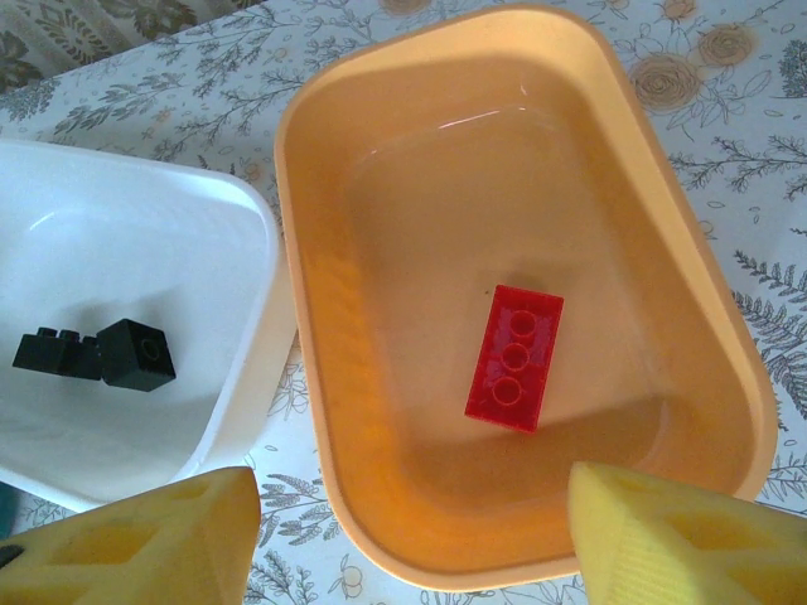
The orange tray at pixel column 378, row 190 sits 22 centimetres from the gripper's fingertips.
